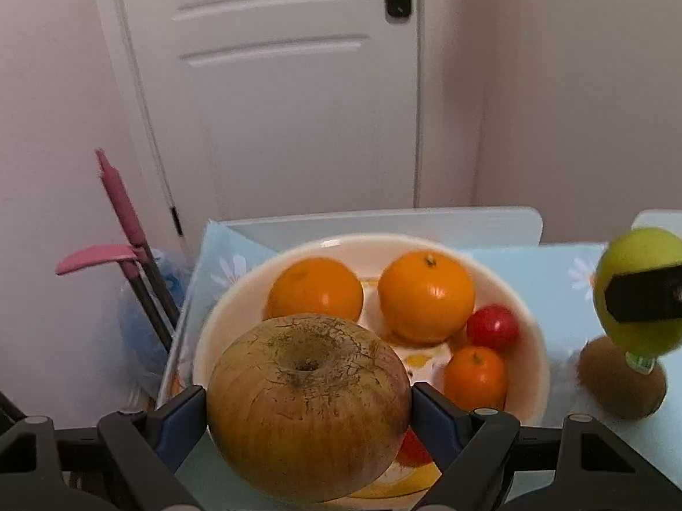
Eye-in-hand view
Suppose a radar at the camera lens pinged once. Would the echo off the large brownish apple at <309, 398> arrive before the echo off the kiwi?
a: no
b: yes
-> b
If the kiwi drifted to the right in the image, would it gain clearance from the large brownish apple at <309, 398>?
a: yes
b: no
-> a
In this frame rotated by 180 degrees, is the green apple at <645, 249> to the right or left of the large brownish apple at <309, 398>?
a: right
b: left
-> b
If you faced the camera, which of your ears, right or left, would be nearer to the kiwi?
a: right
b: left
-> b
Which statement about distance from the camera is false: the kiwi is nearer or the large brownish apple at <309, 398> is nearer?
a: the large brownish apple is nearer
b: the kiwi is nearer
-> b
